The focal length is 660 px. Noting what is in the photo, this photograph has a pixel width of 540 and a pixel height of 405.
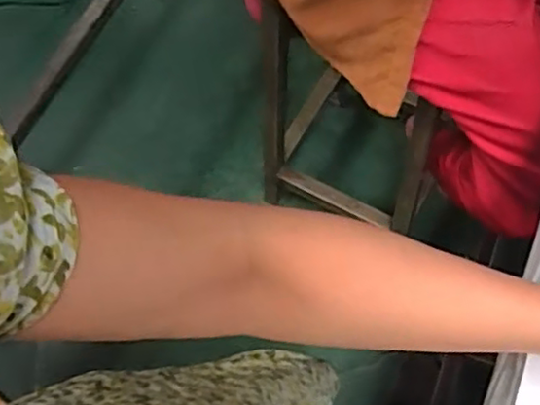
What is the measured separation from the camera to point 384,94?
0.76 m

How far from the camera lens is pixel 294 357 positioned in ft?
2.59

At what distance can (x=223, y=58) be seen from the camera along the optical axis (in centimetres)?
165.8

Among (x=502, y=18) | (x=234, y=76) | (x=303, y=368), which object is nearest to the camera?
(x=502, y=18)

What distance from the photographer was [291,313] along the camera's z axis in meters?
0.34

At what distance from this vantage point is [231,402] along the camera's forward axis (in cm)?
61.7

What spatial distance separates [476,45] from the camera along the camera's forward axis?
691mm

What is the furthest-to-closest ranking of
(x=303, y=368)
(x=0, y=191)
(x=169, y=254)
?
1. (x=303, y=368)
2. (x=169, y=254)
3. (x=0, y=191)

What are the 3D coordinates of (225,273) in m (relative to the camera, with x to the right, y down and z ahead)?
(-0.020, 0.033, 0.312)

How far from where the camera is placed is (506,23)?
685 millimetres

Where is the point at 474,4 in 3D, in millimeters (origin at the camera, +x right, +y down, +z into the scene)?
(217, -211, 689)

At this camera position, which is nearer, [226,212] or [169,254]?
[169,254]

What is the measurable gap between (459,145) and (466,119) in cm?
27.1

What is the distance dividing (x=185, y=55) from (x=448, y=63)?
3.554 feet

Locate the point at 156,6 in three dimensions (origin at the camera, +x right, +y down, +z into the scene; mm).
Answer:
(-273, -480, 1696)

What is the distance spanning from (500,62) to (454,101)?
6.7cm

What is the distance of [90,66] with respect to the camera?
5.712 feet

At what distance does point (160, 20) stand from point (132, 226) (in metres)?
1.49

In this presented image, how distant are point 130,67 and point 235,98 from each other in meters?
0.28

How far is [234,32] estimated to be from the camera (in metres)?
1.63

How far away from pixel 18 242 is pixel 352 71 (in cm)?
62.2

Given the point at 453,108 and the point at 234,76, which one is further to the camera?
the point at 234,76
